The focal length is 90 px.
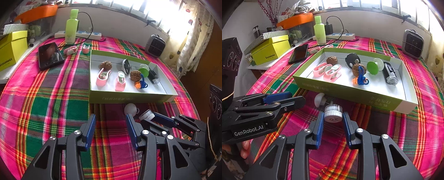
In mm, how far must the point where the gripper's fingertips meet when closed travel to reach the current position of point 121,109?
34

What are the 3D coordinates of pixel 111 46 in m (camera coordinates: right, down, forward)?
(0.001, -0.215, 0.343)

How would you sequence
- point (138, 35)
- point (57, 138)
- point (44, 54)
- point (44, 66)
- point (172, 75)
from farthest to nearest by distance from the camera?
point (138, 35) > point (172, 75) > point (44, 54) > point (44, 66) > point (57, 138)

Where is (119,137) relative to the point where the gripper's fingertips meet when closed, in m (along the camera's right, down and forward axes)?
(0.014, 0.035, -0.005)

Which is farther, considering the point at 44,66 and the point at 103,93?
the point at 44,66

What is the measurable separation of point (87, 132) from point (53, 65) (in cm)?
19.6

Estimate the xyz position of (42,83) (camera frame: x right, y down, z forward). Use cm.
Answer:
(-14.9, -2.3, 14.1)

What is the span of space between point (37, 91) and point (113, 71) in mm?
188

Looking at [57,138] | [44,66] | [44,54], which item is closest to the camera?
[57,138]

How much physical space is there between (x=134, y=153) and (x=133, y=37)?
702 mm

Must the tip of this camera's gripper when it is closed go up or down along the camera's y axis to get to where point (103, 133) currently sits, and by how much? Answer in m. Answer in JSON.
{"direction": "down", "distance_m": 0.026}

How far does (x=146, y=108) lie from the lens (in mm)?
178

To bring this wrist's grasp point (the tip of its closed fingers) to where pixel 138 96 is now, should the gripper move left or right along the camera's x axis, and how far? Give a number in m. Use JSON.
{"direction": "right", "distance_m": 0.051}

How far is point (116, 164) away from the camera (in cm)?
9.5

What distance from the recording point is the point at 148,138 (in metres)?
0.066

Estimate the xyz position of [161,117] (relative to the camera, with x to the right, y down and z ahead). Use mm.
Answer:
(95, 45, 136)

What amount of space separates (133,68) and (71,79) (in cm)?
19.0

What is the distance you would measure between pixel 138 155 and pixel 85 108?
4.85 inches

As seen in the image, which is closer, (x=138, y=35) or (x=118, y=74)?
(x=118, y=74)

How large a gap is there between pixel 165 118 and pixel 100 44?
35.9 cm

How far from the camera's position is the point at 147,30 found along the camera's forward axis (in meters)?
0.494

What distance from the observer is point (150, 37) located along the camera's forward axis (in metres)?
0.369

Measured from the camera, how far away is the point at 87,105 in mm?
145

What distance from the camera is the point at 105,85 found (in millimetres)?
182

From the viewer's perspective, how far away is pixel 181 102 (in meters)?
0.243

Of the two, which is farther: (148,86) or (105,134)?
(148,86)

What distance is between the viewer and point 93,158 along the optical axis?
9.4cm
